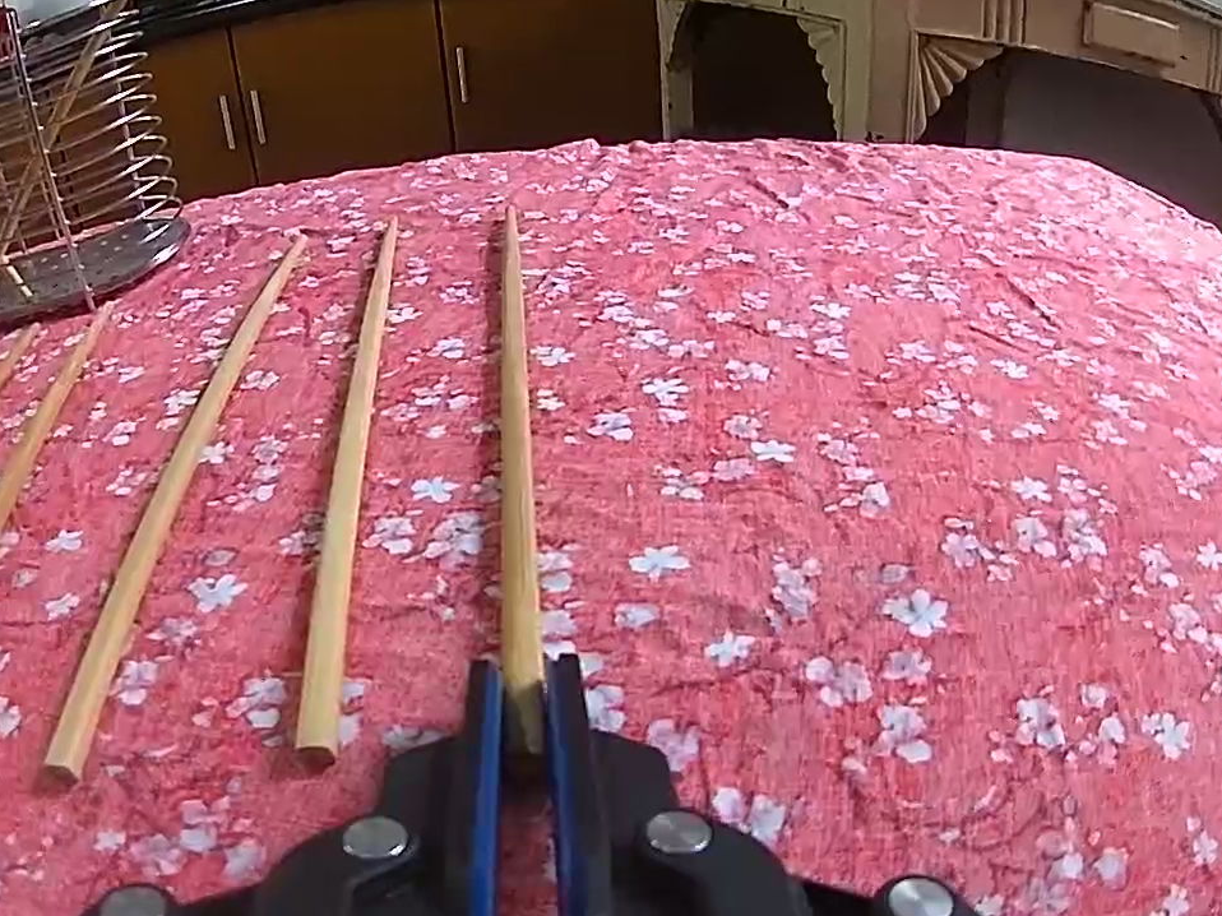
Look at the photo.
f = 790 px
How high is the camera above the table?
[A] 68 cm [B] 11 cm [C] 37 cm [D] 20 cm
B
